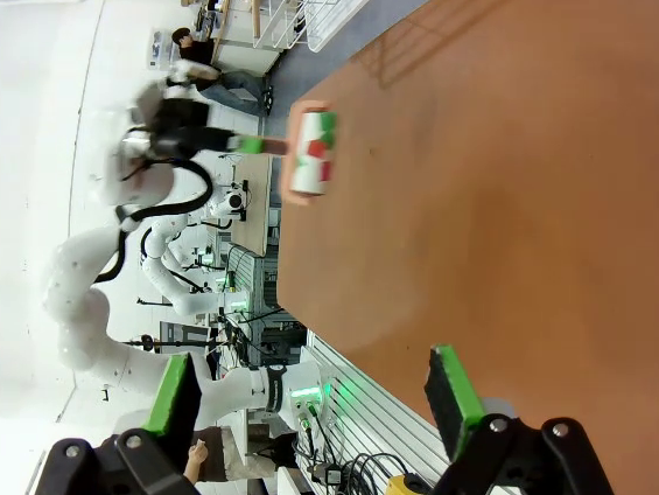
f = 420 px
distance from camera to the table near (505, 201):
17.1 in.
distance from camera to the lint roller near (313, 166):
21.1 in.
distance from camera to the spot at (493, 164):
17.9 in.
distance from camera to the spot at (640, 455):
9.5 in.
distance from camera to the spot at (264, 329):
84.3 in.
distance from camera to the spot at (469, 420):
4.2 in.
